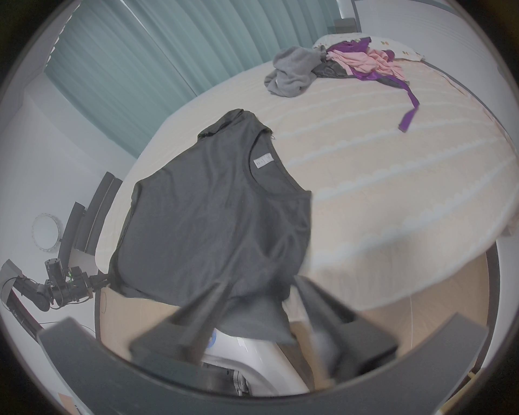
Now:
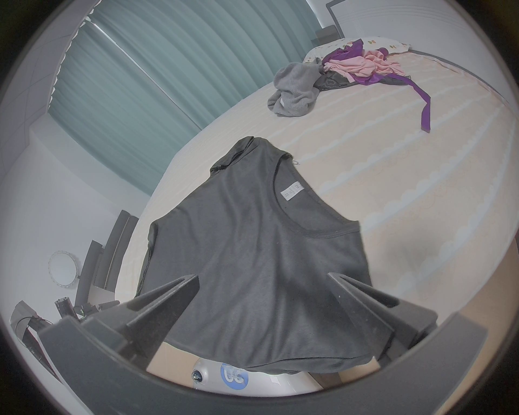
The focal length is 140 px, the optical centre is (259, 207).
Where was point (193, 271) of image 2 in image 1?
[171, 223]
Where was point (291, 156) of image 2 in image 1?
[271, 132]
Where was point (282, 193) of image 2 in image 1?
[255, 161]
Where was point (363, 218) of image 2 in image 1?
[316, 190]
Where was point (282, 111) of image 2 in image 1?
[275, 90]
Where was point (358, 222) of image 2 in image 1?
[310, 192]
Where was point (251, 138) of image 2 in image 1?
[241, 110]
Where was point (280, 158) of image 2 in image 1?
[261, 132]
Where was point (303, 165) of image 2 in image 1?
[278, 141]
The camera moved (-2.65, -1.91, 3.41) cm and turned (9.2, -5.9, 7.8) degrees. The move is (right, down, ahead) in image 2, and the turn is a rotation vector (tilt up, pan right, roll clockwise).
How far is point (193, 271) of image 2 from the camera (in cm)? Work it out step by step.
In image 1: (171, 223)
Lens distortion: too large to triangulate
Depth by eye: about 24.2 cm
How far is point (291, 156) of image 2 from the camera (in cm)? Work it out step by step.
In image 1: (271, 132)
Lens distortion: too large to triangulate
Depth by eye: about 25.8 cm
